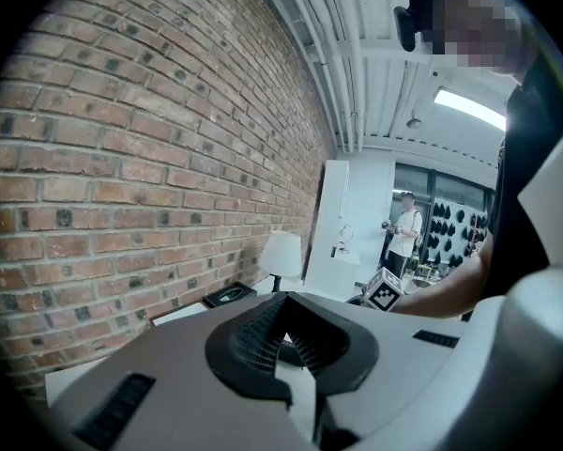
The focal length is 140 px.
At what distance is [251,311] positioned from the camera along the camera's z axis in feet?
0.27

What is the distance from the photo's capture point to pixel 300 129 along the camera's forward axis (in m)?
0.96

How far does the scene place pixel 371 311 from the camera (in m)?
0.07

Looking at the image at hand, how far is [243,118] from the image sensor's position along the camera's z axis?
0.49 meters

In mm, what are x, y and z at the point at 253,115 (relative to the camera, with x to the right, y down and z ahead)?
(-127, -497, 533)

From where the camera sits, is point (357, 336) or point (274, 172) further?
point (274, 172)

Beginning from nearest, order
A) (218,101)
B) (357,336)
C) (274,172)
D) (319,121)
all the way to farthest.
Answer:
(357,336)
(218,101)
(274,172)
(319,121)

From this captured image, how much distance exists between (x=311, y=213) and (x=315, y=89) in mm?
1375

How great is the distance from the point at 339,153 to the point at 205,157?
2741 millimetres

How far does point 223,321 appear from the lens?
69 mm

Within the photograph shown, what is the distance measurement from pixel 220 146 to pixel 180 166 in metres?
0.17

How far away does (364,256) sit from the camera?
2.31 metres

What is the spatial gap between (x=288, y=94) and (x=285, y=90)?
4.2cm

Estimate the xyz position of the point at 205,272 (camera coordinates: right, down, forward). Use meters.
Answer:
(-0.298, 0.186, 0.502)

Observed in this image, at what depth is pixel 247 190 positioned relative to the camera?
627 mm

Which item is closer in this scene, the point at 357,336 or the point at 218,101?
the point at 357,336

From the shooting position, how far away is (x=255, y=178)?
659 mm
